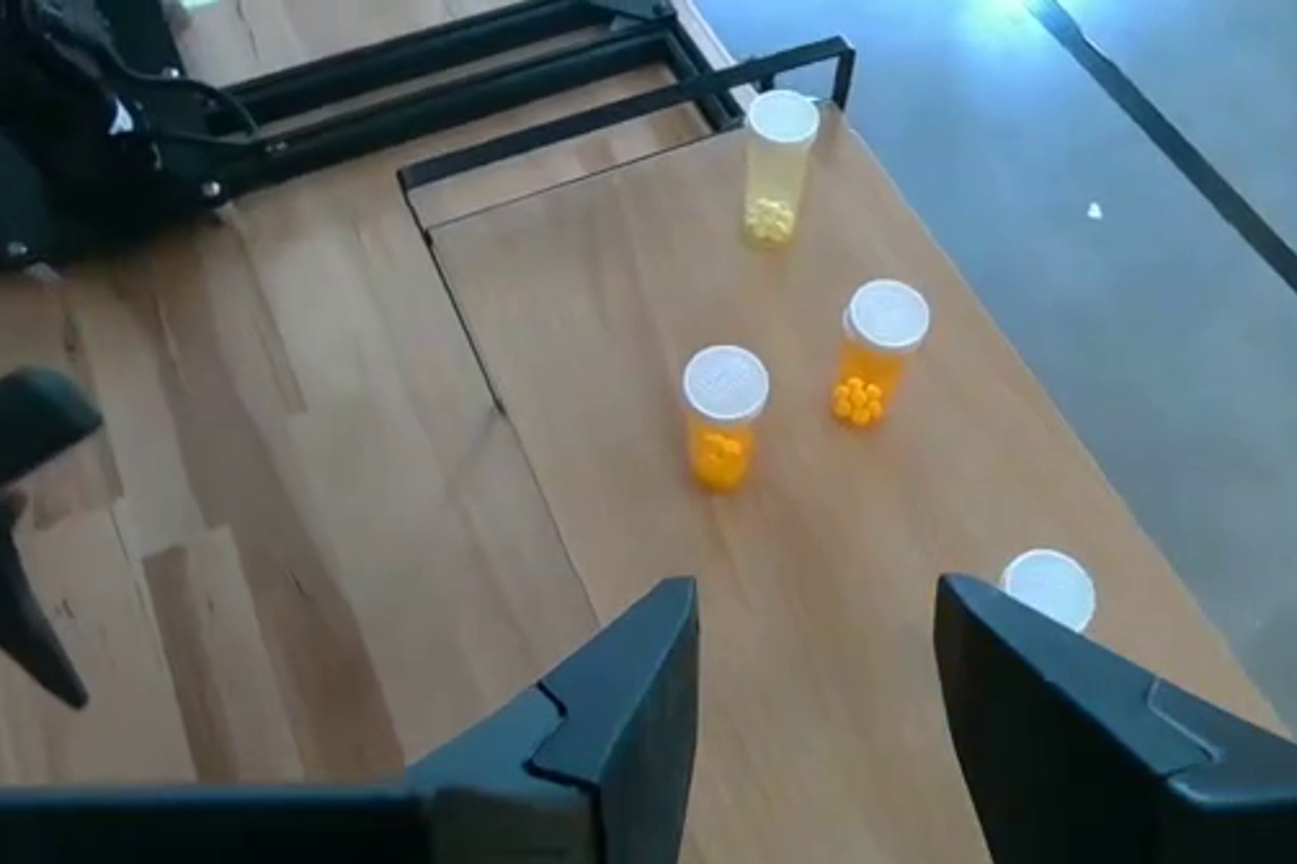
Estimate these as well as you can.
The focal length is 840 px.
Any idea how wide the yellowish bottle located at 885,313 is? Answer in mm. Tell me briefly.
It measures about 22 millimetres.
Calculate the distance from the white cap located at 1048,581 to the yellowish bottle located at 885,313. Answer in mm. Tell me briefly.
It comes to 98 millimetres.
